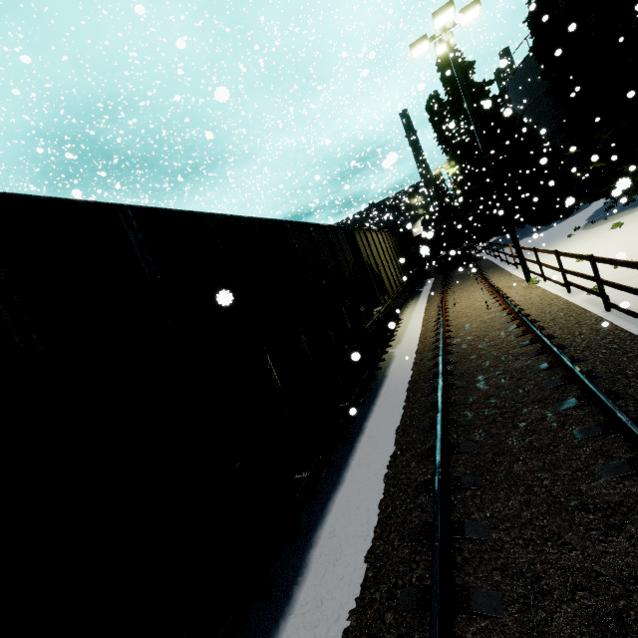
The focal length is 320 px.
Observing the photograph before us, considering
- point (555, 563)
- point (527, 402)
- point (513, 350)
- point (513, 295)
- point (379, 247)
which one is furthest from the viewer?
point (379, 247)

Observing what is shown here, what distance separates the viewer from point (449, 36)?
11547mm

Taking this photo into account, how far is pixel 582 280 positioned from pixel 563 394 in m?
7.26

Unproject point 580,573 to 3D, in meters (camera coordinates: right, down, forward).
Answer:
(2.08, 2.03, 2.54)

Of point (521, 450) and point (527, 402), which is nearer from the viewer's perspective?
point (521, 450)

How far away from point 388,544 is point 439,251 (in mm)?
27219

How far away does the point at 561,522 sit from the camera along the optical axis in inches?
118

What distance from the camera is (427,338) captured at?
10633 mm

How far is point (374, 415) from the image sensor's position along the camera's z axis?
665cm

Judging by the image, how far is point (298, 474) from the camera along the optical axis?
558 cm

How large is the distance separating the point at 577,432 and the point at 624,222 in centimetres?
1417

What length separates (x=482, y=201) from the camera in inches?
1217

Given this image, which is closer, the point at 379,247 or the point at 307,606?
the point at 307,606

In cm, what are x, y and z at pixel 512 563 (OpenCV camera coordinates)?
(171, 215, 281)

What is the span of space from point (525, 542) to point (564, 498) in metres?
0.67

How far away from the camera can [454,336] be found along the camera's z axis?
9.48 m

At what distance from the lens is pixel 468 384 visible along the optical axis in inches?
249

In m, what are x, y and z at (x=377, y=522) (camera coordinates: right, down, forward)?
(0.72, 2.53, 3.96)

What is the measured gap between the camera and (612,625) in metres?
2.18

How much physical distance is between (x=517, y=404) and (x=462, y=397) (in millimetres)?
1003

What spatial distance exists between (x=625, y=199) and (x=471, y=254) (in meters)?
15.7

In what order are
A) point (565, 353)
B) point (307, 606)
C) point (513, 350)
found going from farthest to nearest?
point (513, 350) > point (565, 353) > point (307, 606)
